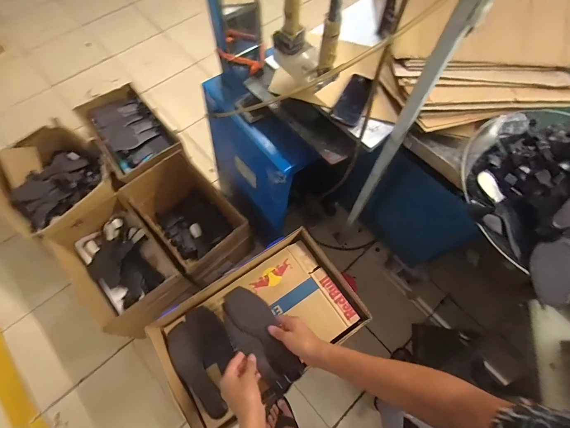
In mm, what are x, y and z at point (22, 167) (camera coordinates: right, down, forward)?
(-1152, -202, 1341)

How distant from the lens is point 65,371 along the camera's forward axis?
1273 mm

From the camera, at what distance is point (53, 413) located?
1192 millimetres

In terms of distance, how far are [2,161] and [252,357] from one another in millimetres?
1410

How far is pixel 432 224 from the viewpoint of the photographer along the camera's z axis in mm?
1384

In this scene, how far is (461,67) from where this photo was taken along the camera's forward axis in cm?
74.4

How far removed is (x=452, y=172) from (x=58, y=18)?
2.61 m

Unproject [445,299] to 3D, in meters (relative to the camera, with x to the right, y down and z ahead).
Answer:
(0.727, 0.389, 1.389)

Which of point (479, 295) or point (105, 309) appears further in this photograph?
point (479, 295)

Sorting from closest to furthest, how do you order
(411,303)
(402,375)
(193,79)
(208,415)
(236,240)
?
(402,375) → (208,415) → (236,240) → (411,303) → (193,79)

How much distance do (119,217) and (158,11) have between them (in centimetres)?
159.3

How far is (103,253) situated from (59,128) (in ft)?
2.11

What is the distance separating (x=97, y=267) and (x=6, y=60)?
5.614 ft

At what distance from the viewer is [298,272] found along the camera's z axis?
0.81 meters

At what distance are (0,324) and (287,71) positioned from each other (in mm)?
1574

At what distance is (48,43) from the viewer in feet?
6.63

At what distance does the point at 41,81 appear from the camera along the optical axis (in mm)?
2024

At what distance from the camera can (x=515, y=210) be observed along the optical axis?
1.945ft

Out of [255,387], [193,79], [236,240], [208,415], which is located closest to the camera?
[255,387]

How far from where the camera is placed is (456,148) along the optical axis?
2.548 ft

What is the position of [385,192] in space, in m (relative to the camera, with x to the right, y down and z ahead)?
(0.463, -0.098, 1.408)

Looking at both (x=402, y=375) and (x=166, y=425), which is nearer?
(x=402, y=375)
